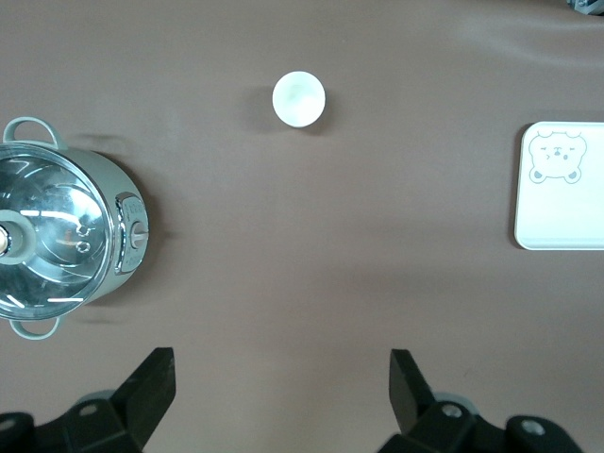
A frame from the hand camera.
(1) How far is the tray at (562, 189) from where the picture was taken?
(A) 429 millimetres
(B) 944 millimetres
(C) 1400 millimetres
(D) 637 millimetres
Solution: D
(2) How far is the spot at pixel (21, 96) from where the picture was taken?
(A) 346 millimetres
(B) 592 millimetres
Solution: B
(3) How far is the spot at pixel (515, 159) from where the picture was taken?
(A) 632 millimetres
(B) 1389 millimetres
Solution: A
